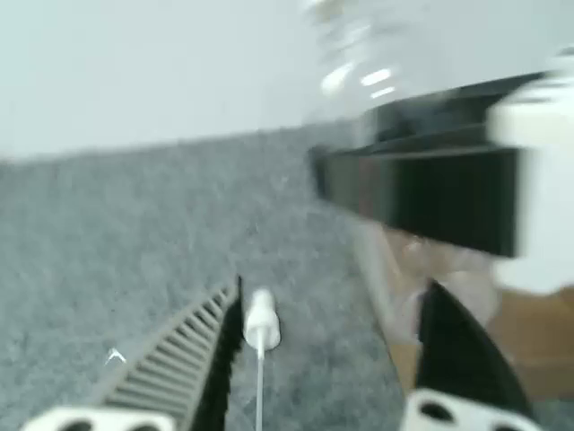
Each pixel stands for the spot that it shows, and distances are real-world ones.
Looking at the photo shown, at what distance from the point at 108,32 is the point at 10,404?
0.351 meters

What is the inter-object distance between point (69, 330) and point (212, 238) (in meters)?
0.134

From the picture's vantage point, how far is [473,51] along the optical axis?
1.753 feet

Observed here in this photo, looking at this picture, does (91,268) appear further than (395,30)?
No

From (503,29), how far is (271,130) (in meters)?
0.326

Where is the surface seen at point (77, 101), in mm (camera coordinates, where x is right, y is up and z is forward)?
(-235, 131, 458)

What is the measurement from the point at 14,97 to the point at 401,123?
0.455m

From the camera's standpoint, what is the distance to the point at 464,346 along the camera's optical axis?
0.306 feet

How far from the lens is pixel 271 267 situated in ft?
1.127

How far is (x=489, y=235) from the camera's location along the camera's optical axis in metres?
0.087

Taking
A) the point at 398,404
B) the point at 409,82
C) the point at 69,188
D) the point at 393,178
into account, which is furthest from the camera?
the point at 409,82

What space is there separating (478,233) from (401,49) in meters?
0.484

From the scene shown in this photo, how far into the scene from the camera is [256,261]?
34.8cm

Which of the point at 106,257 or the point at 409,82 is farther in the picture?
the point at 409,82

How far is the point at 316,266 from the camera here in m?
0.343

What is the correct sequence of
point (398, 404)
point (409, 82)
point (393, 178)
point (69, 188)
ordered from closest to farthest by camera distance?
point (393, 178)
point (398, 404)
point (69, 188)
point (409, 82)

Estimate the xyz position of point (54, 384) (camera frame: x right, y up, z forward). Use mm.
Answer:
(-151, -108, 265)

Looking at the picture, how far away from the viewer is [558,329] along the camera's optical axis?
0.291 metres

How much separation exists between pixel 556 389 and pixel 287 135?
38.7 centimetres

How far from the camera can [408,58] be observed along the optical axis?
520 mm

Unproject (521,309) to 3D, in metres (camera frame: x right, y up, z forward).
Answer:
(0.176, -0.068, 0.304)

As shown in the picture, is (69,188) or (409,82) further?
(409,82)

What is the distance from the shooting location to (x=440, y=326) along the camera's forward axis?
0.101 meters
